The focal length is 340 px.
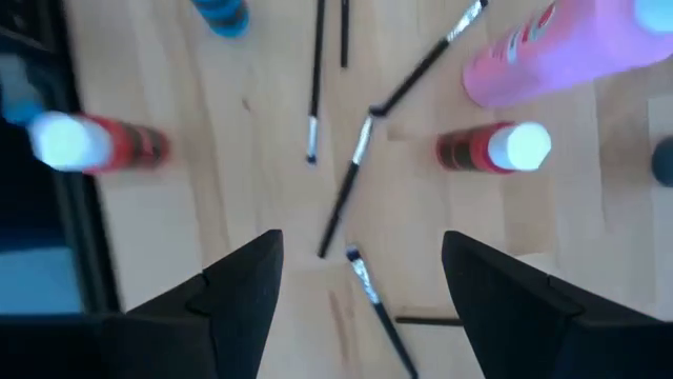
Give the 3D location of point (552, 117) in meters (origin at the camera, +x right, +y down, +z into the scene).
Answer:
(0.189, -0.060, 0.294)

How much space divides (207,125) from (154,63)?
62 millimetres

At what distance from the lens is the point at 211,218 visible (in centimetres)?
27.8

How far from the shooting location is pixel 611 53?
0.156 m

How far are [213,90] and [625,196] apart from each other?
369 mm

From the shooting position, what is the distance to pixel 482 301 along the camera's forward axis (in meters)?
0.084

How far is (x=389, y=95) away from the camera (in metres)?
0.281

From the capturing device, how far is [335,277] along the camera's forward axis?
290mm

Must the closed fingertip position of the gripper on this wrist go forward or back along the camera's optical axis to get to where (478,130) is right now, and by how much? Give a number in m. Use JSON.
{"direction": "forward", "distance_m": 0.120}

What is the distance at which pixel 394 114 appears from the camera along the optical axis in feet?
0.926

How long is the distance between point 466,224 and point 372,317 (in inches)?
4.49

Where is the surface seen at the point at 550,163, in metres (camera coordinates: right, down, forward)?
(0.189, -0.020, 0.297)

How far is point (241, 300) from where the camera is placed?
0.071 metres

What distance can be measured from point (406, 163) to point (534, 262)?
5.84 inches

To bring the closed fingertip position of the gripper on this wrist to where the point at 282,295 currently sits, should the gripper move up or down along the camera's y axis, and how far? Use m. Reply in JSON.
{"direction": "down", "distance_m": 0.073}

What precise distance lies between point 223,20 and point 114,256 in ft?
0.670

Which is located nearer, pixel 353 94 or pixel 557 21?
pixel 557 21

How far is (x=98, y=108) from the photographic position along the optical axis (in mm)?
265

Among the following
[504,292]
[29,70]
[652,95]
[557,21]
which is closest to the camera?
[504,292]

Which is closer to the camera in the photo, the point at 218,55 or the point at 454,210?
the point at 218,55

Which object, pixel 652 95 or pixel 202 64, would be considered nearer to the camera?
pixel 202 64

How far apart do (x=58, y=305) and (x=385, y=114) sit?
0.310 meters

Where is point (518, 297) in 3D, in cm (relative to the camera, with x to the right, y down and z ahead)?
(3.8, 2.3, 7.0)

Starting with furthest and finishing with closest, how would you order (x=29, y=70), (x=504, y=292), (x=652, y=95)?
1. (x=652, y=95)
2. (x=29, y=70)
3. (x=504, y=292)

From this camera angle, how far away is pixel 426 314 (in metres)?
0.299

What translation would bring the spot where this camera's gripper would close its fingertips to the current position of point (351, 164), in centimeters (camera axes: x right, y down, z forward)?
(0.3, -3.6, 16.9)

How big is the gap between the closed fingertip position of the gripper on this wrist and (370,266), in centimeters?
19.0
